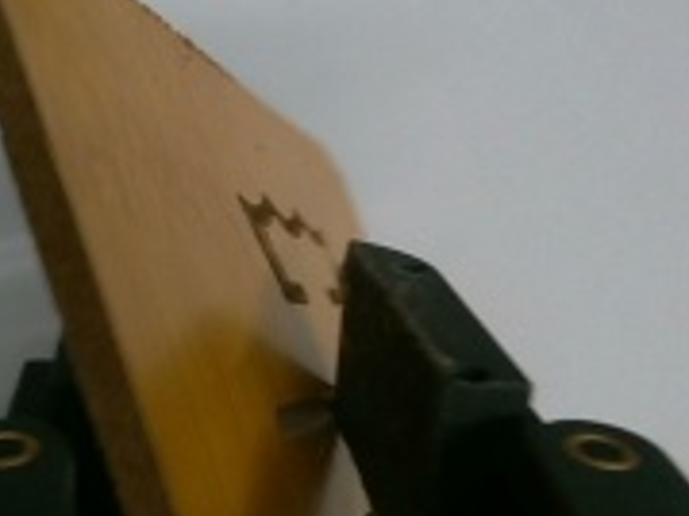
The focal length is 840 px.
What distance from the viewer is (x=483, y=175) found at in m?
0.224

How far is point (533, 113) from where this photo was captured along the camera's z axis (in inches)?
9.35

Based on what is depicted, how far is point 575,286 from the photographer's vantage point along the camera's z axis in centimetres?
22.5

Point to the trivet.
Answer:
(178, 317)

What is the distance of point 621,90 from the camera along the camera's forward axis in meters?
0.253

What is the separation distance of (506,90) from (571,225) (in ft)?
0.131

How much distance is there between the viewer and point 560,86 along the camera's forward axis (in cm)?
24.5

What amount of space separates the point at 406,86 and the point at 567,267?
61mm

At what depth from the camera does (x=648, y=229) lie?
0.241 meters

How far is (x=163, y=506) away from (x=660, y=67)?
0.238 metres

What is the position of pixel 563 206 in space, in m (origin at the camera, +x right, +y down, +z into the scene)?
(0.055, -0.013, 0.232)

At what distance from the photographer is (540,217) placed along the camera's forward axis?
227mm

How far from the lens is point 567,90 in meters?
0.245

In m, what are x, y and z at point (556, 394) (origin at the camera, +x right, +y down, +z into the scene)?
(0.049, 0.033, 0.212)

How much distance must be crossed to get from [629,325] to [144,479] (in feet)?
0.614
